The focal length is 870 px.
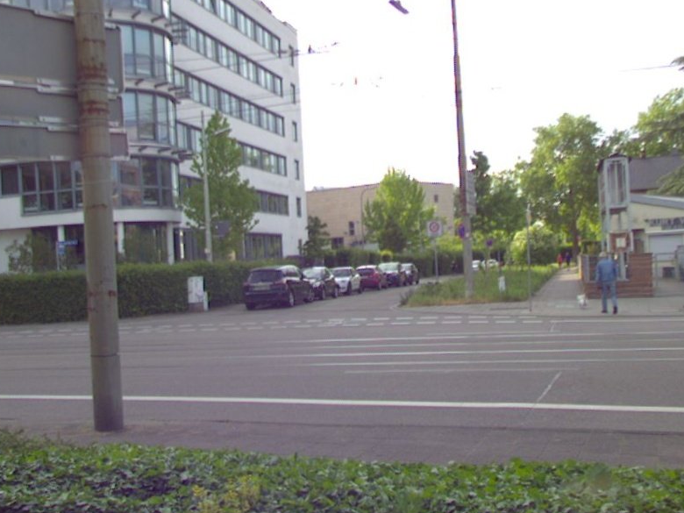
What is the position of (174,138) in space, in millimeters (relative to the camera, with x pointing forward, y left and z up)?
(44106, 8602, 5840)

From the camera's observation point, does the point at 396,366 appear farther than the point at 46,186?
No

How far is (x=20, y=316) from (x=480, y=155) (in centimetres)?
2100

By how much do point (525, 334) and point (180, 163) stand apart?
29.4 meters

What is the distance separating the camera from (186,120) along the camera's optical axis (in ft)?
171

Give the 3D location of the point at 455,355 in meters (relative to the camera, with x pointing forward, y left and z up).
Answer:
(15.77, -1.99, -1.72)

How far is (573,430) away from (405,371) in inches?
223

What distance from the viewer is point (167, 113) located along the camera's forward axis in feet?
141

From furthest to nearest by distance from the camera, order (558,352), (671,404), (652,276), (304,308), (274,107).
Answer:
(274,107)
(304,308)
(652,276)
(558,352)
(671,404)

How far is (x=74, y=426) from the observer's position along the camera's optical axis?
32.8 ft

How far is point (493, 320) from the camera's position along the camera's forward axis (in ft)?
82.0

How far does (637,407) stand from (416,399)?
2.68 metres

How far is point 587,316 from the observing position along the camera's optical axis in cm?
2513

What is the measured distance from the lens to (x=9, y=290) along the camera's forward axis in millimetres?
31805

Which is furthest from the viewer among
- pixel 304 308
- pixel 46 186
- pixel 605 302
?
pixel 46 186

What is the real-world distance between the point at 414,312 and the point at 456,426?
19.9 m

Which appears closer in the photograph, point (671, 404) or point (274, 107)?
point (671, 404)

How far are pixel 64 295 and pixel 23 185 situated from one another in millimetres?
13612

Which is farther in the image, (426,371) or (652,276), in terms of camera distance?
(652,276)

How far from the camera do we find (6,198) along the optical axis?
41.6 m

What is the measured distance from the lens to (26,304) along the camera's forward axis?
3170 centimetres

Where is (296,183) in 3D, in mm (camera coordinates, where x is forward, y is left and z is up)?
(73353, 3896, 5901)

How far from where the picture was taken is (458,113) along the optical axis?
102 feet
